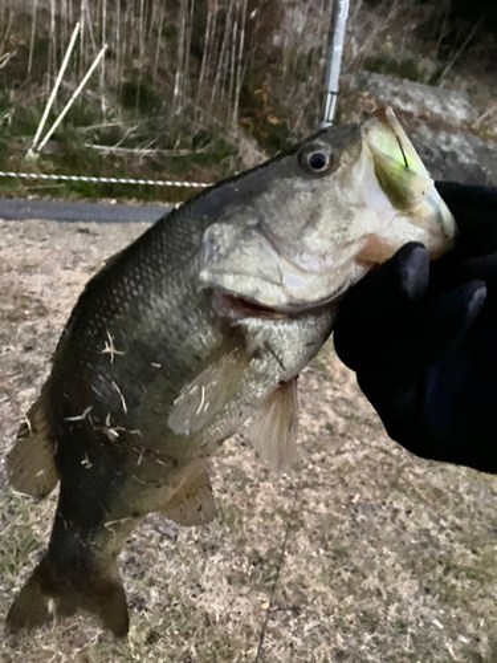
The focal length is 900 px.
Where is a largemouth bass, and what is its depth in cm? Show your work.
Pixel: (206, 349)
Opposite edges: (7, 623), (392, 114)
Apparent size = √((392 − 7)² + (623 − 114)²) = 638 px
Actual size ≈ 36.0 cm
Depth = focal length × actual size ÷ apparent size = 900 × 36.0 ÷ 638 = 50.8 cm
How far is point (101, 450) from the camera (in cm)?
54.5
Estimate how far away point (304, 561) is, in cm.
71.8
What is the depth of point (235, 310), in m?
0.498
